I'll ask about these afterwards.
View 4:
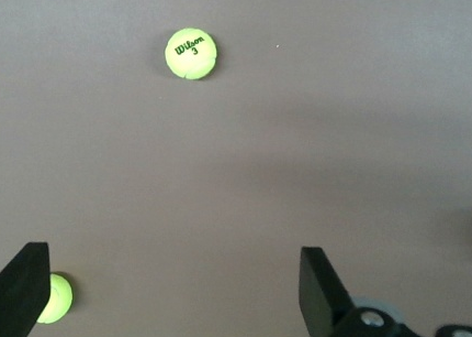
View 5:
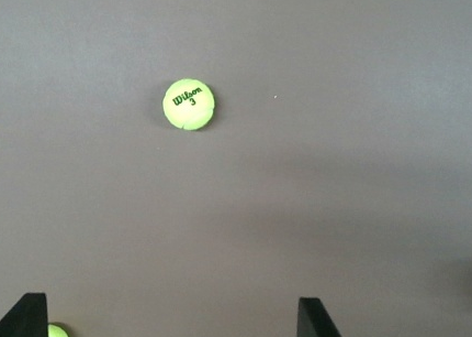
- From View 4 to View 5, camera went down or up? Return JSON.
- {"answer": "up"}
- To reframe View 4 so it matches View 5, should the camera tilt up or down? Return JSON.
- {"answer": "up"}
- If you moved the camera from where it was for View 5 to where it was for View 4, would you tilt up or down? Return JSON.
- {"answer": "down"}
